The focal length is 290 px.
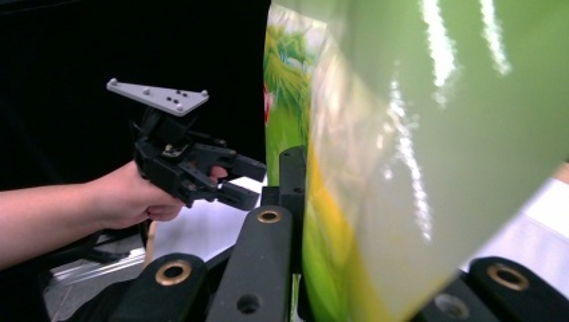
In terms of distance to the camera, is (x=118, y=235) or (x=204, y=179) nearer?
(x=204, y=179)

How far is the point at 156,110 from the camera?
11.20 inches

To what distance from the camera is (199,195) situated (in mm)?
292

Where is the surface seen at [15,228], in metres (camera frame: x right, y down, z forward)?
(-0.289, 0.073, 0.311)

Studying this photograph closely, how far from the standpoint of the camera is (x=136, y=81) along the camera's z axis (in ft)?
3.03

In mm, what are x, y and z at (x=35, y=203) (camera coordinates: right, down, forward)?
(-271, 47, 316)

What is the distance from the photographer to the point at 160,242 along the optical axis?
16.15 inches

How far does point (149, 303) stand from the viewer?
0.05m

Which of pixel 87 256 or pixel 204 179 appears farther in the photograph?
pixel 87 256

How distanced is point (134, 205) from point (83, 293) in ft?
4.02

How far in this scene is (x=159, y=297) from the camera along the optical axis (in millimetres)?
56

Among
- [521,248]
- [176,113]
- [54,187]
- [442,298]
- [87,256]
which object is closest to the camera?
[442,298]

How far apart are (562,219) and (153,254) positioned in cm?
49.4

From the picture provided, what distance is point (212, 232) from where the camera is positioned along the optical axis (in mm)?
408

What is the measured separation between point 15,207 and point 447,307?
0.41m

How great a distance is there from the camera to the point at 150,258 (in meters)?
0.39

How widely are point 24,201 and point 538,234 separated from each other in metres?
0.47

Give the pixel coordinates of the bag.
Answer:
[430,154]
